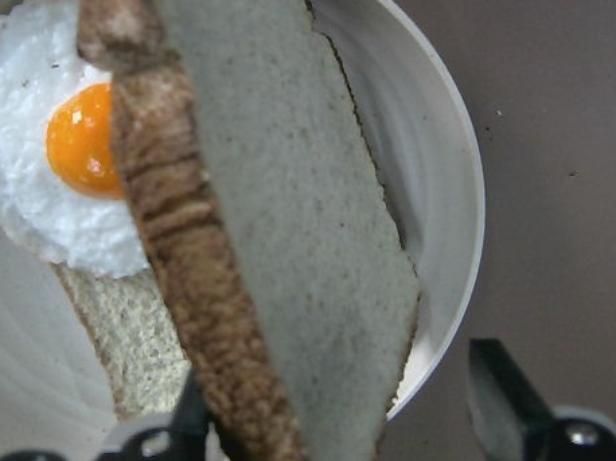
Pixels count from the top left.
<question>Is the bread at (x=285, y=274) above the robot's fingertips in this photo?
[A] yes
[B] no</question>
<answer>A</answer>
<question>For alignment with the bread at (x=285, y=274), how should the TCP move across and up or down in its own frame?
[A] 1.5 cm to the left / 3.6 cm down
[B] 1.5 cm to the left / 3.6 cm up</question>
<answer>B</answer>
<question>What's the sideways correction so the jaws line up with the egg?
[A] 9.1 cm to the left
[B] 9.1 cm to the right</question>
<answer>A</answer>
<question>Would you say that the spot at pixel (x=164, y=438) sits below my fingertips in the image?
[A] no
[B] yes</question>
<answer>B</answer>
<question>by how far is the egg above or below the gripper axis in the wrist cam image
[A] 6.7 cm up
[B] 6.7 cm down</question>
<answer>A</answer>
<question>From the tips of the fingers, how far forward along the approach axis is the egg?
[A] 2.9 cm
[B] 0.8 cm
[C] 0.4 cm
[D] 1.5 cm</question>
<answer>A</answer>
